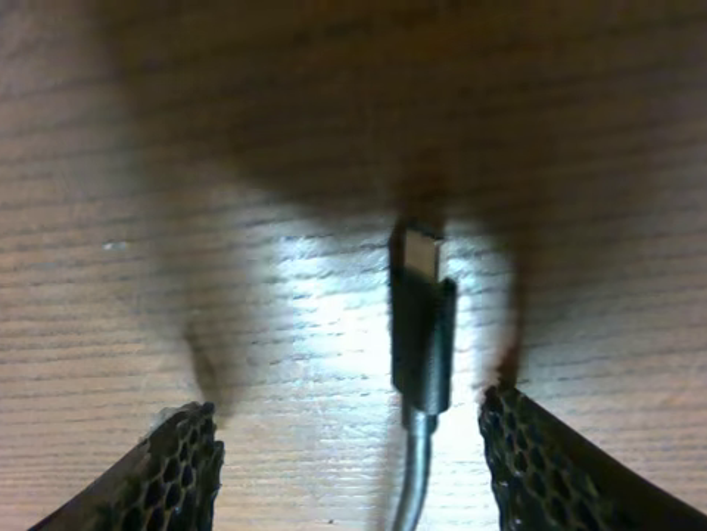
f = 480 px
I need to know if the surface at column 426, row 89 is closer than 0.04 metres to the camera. nope
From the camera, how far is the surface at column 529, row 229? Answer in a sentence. It's 0.074 metres away.
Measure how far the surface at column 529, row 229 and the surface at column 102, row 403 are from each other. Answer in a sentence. They're about 0.094 metres apart.
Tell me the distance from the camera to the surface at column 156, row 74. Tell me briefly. 0.062 metres, roughly.
